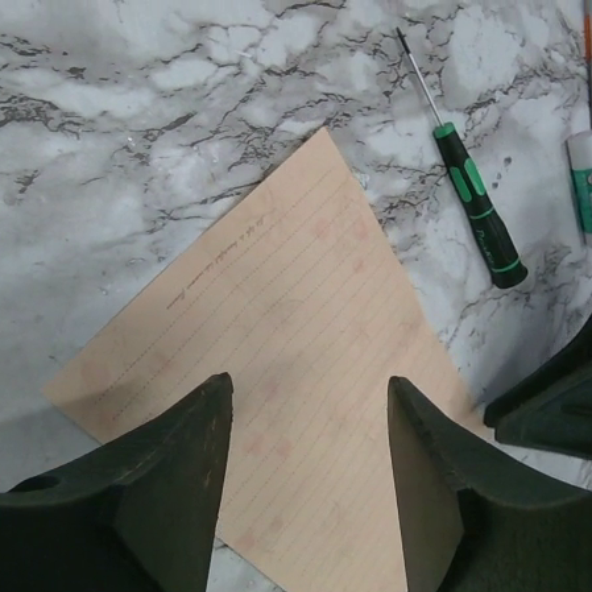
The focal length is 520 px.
how far is the hand from the glue stick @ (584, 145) at the finger tips
In inches, please.
11.6 inches

How far apart are the jaw tips and the green-handled screwdriver in inches?
7.1 inches

